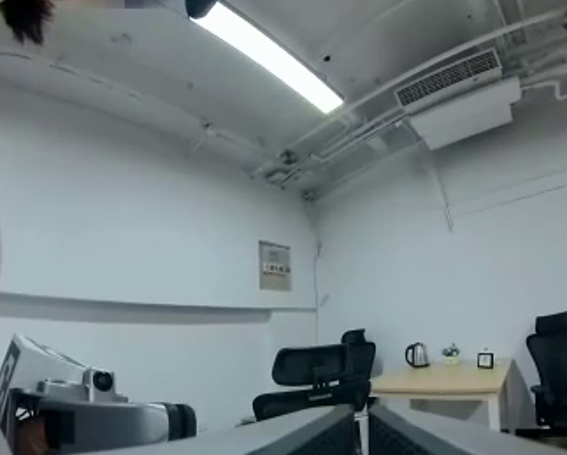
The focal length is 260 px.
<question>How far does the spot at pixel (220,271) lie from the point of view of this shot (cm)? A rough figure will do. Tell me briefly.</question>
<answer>Roughly 262 centimetres.</answer>
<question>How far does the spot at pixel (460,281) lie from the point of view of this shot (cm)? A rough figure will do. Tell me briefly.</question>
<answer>Roughly 198 centimetres.</answer>
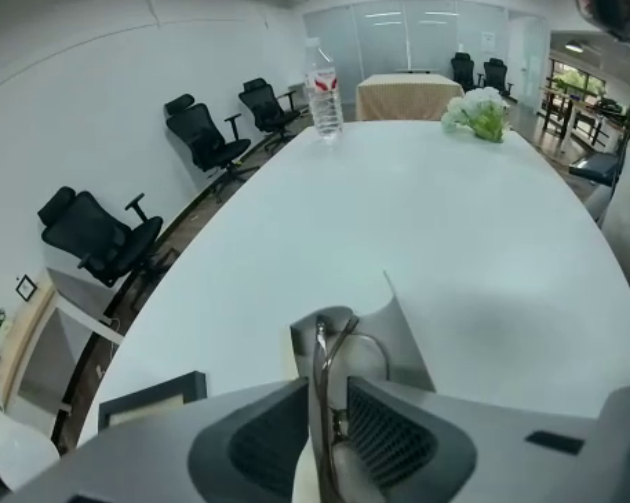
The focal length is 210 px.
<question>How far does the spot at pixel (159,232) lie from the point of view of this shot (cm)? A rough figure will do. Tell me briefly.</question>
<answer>Roughly 125 centimetres.</answer>
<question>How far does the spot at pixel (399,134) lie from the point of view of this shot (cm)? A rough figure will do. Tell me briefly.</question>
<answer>Roughly 43 centimetres.</answer>
